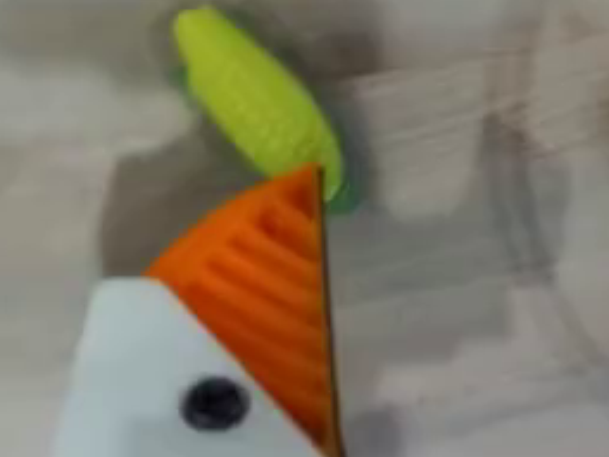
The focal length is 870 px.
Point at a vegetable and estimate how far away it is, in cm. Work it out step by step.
Pixel: (255, 96)
Opposite edges: (173, 20), (343, 190)
Size in the image = √((343 − 173)² + (190 − 20)²) = 240 px
Physical size ≈ 9.0 cm
Depth = focal length × physical size / size in the image = 870 × 9.0 / 240 = 32.6 cm
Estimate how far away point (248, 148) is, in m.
0.317
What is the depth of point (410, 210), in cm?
35.9
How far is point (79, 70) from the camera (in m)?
0.332
